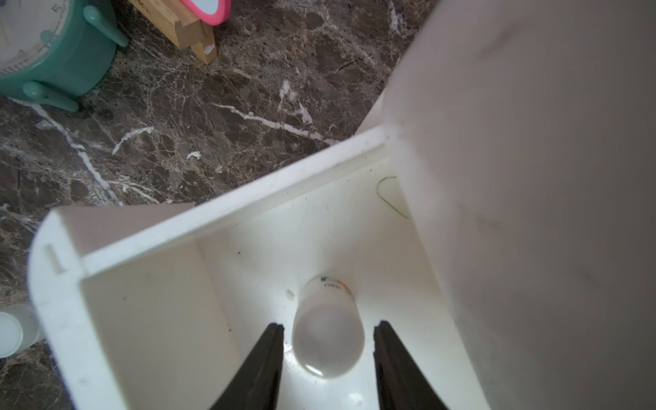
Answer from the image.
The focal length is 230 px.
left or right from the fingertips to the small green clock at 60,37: left
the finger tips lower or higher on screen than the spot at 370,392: higher
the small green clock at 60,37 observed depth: 16.6 cm
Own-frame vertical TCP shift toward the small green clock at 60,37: up
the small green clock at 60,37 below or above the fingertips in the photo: above
